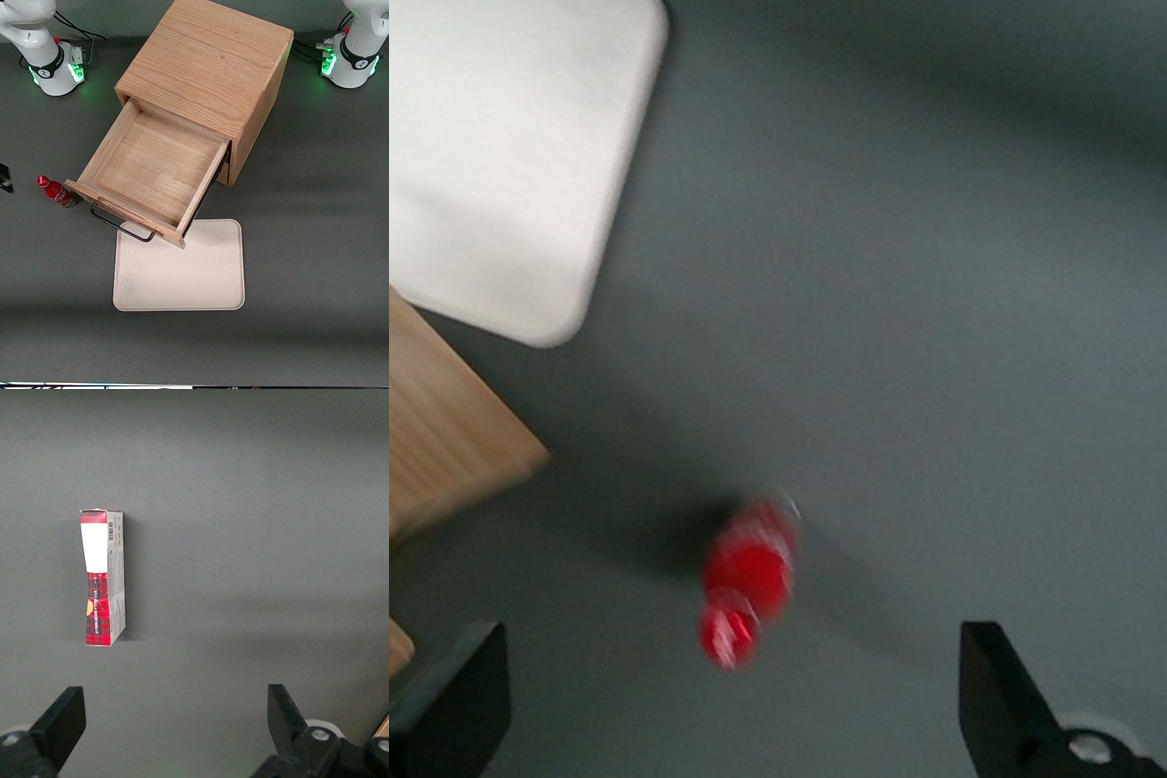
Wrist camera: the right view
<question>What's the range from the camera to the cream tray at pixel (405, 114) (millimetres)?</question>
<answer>553 mm</answer>
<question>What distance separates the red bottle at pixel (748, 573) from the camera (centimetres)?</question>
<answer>45.4 cm</answer>
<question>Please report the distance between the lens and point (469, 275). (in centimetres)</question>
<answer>56.7 cm</answer>
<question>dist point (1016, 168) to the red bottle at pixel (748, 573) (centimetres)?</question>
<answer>32.6 cm</answer>
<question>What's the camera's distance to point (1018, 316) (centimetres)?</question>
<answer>54.1 cm</answer>
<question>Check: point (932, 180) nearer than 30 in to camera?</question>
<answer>Yes</answer>
